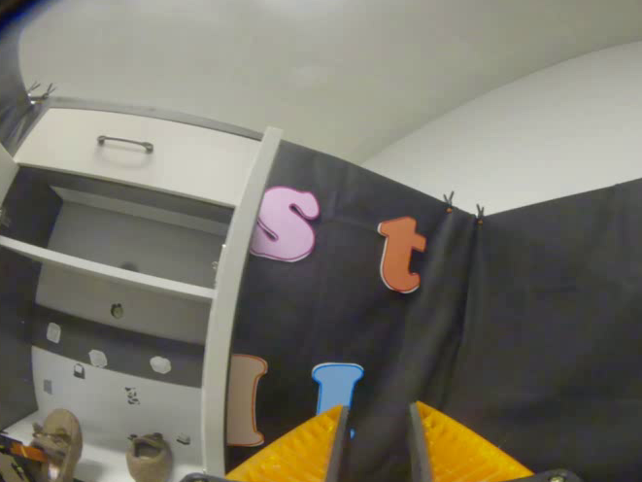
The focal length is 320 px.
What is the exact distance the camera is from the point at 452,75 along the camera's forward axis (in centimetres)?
167.5

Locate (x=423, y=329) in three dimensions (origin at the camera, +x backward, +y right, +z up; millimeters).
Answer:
(-929, 329, -325)

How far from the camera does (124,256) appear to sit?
0.66m

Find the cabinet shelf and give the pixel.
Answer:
(107,469)

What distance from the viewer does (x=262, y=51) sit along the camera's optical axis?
1606mm

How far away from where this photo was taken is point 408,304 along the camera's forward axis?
949 mm

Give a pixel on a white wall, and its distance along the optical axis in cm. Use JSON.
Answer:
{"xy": [607, 119], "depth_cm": 90.5}

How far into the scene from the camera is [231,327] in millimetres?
228

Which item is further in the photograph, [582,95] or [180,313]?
[582,95]

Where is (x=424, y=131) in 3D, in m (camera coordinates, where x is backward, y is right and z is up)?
(-2.119, 0.735, 0.950)

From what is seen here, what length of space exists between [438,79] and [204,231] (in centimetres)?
187.3

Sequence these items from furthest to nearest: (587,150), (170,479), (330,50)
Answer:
(330,50)
(587,150)
(170,479)

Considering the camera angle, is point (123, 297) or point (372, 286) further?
point (372, 286)

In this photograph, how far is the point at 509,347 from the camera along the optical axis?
0.77 m

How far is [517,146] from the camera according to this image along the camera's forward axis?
1351 millimetres

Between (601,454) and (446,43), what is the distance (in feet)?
7.44

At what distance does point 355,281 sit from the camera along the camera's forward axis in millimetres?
905

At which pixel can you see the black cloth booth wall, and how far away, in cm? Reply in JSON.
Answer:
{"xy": [625, 327], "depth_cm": 47.0}

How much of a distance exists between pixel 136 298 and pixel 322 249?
0.53 metres

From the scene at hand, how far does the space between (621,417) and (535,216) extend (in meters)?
0.77
